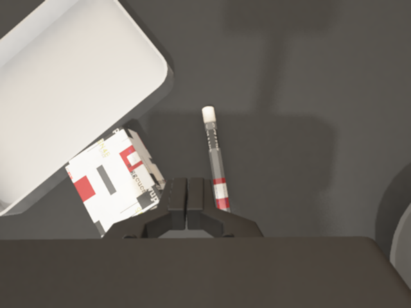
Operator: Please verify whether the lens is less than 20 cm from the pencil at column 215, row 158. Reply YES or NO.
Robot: NO.
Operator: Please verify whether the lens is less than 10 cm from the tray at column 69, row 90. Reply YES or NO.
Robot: NO.
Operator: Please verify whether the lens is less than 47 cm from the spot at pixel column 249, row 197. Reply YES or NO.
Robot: YES.
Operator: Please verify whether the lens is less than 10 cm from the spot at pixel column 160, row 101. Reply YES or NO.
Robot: NO.
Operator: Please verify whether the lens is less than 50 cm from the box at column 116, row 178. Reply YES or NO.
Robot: YES.
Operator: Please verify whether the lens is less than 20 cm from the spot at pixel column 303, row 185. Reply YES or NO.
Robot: NO.
